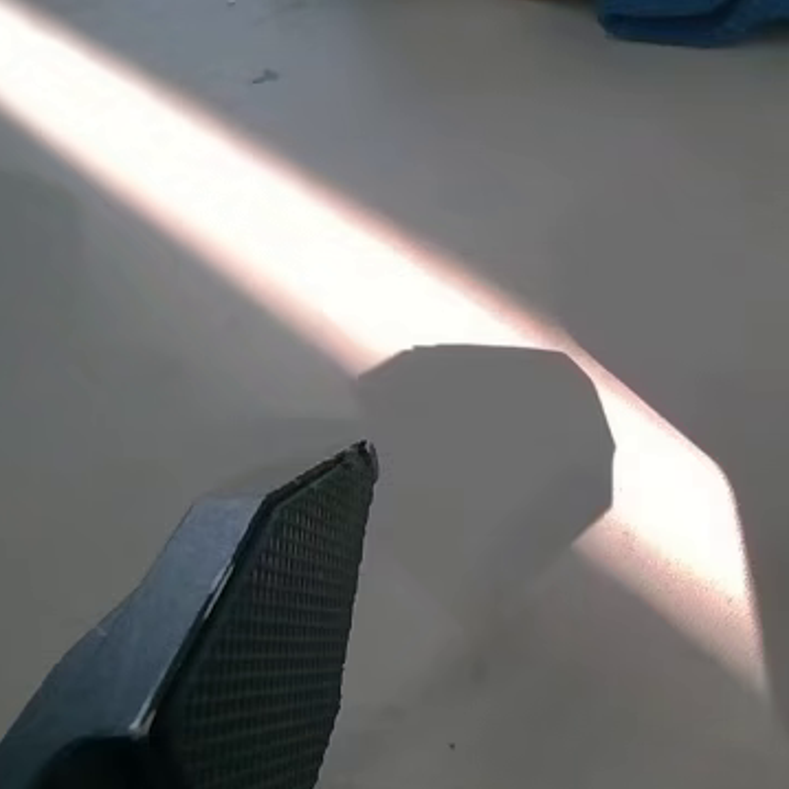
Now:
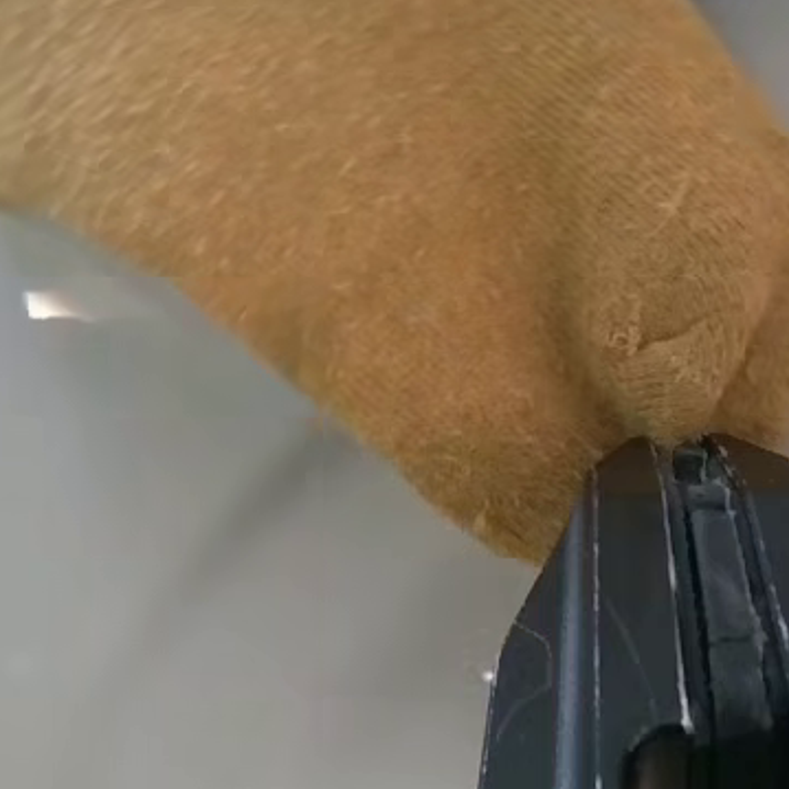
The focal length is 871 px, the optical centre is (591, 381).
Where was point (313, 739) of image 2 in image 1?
[403, 374]
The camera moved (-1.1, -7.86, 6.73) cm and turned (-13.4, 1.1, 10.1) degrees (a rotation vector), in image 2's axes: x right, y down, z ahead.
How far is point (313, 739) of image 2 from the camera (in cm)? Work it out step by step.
Same point in image 1: (403, 374)
Lens distortion: small
With the camera's turn undone = (403, 374) rotated by (13.4, -1.1, -10.1) degrees = (364, 203)
Shift in y = 203 - 739 = -536 px
Pixels from centre = 203 - 381 = -178 px
Depth = (focal length · move down - pixels from centre · move ahead) / shift = (871 · (-7.86) - (-178) · 6.73) / (-536) = (-6846.06 - (-1197.94)) / (-536) = -5648.12 / (-536) = 10.5 cm
